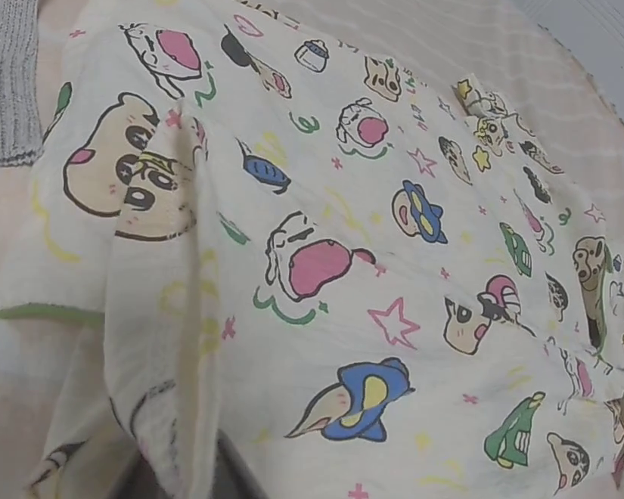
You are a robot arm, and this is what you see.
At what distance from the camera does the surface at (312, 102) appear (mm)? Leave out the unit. 237
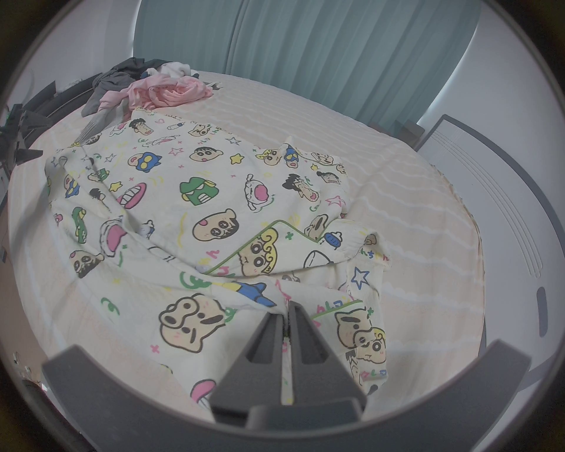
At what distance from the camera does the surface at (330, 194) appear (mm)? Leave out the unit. 195
